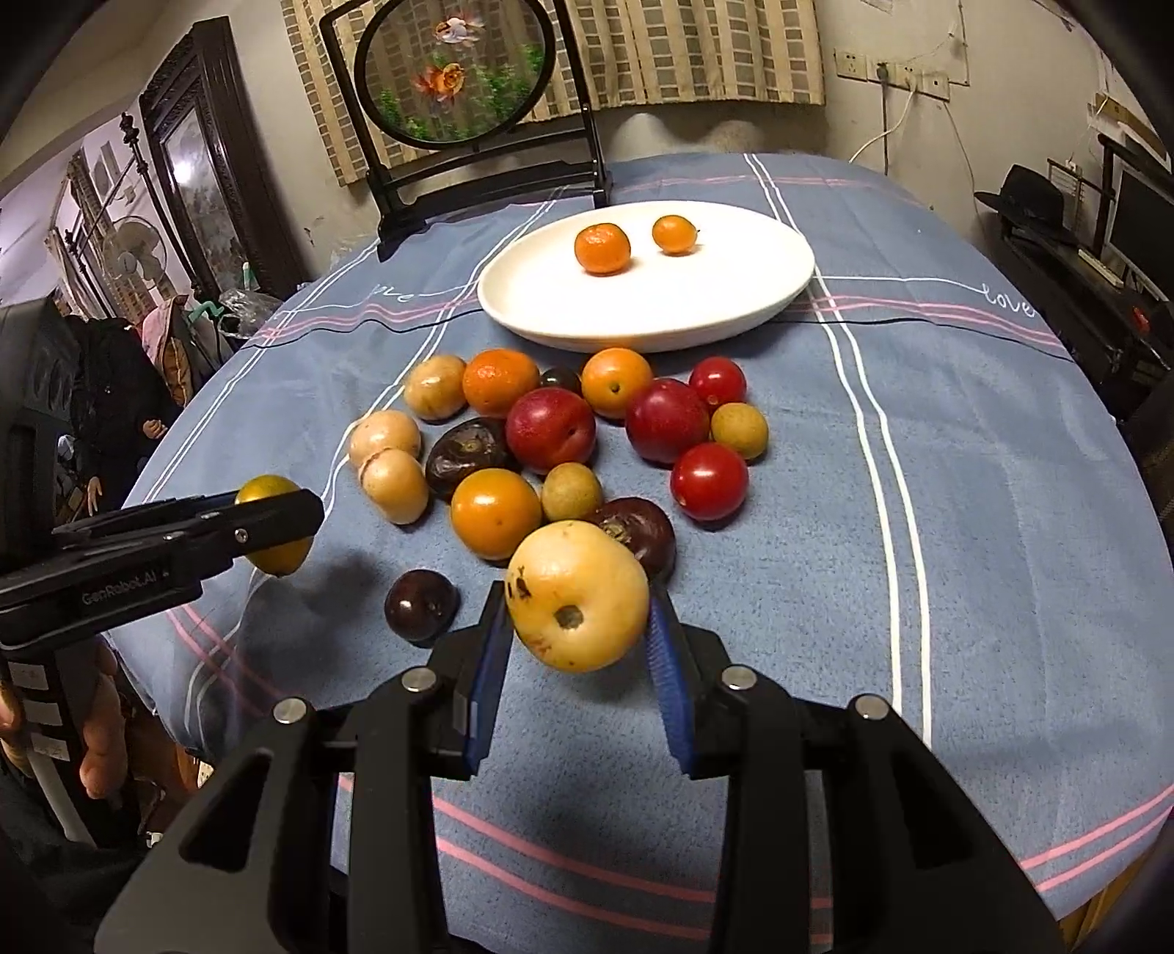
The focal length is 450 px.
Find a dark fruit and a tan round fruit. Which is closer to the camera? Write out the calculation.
Dark fruit: at (422, 601), depth ~ 16.5 cm
Tan round fruit: at (577, 588), depth ~ 10.2 cm
Comparison: 10.2 < 16.5
Closer: tan round fruit
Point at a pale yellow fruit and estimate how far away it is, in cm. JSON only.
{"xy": [393, 475], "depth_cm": 20.1}
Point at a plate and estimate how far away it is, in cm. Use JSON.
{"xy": [748, 266], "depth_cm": 31.1}
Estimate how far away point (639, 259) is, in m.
0.355
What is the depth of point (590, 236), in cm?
32.6
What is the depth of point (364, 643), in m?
0.174
